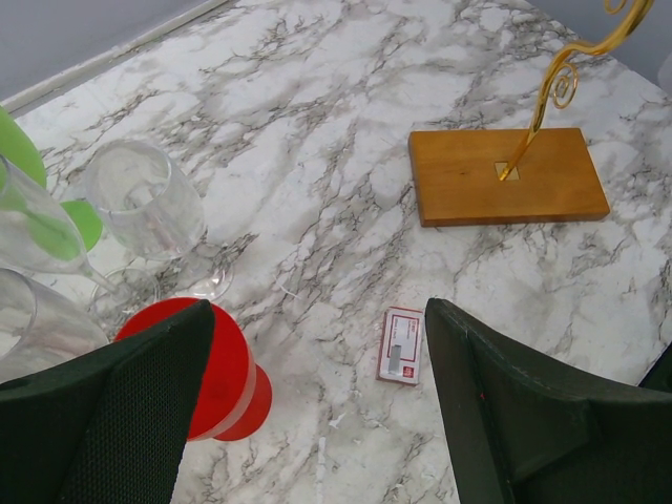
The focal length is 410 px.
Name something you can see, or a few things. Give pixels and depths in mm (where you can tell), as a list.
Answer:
- red cup [228, 365]: 234 mm
- clear wine glass [147, 204]

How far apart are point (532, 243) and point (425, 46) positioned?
0.32 meters

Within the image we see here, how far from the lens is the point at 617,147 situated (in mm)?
515

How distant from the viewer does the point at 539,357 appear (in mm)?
91

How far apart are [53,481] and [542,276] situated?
0.46 m

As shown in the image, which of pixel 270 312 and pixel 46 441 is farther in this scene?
pixel 270 312

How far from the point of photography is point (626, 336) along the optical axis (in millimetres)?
418

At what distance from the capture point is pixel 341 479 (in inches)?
14.12

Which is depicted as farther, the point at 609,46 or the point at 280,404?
the point at 280,404

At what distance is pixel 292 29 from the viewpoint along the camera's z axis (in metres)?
0.58

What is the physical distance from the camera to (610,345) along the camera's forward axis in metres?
0.41

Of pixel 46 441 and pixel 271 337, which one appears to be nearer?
pixel 46 441

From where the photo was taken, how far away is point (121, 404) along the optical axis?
0.08 metres

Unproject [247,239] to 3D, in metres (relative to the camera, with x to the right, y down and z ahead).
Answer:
(-0.101, -0.019, 0.448)

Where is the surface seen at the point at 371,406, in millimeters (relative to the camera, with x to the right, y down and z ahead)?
(29, 139, 383)

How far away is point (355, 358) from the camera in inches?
15.77

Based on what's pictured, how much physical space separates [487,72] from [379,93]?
0.16 meters

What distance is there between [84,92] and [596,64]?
2.281ft
